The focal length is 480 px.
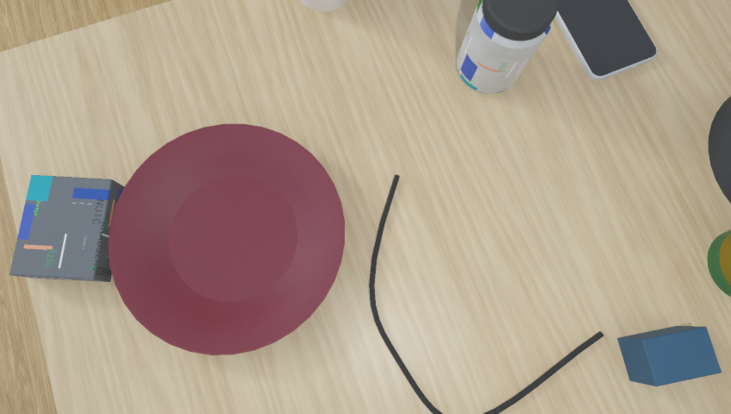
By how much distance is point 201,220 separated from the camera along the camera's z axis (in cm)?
43.3

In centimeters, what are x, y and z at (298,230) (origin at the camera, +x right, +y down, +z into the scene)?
(-6.0, 2.1, 43.3)

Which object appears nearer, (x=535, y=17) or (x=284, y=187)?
(x=535, y=17)

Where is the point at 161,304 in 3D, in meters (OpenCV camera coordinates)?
(-0.171, 0.082, 0.404)

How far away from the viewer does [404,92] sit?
0.47 m

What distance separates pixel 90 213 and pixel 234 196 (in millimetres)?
119

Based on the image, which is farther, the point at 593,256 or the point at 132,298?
the point at 593,256

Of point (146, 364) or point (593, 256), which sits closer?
point (146, 364)

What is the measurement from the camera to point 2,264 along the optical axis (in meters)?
1.20

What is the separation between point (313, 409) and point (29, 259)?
0.27 metres

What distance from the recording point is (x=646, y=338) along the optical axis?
0.39 meters

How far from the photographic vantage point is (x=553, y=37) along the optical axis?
0.49 meters

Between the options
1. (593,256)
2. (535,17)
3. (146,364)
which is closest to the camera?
(535,17)

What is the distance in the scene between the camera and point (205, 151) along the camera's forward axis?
0.44 meters

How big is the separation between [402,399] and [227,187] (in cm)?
24.2

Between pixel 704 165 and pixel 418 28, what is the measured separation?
0.31 m

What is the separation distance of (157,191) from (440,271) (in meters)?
0.26

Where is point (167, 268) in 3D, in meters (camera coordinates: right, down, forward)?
(-0.173, 0.054, 0.420)

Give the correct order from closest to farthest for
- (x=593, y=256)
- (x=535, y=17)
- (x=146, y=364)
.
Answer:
1. (x=535, y=17)
2. (x=146, y=364)
3. (x=593, y=256)

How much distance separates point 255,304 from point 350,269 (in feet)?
0.29

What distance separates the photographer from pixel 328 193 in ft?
1.39

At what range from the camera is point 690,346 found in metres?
0.39

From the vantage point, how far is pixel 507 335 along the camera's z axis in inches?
16.56
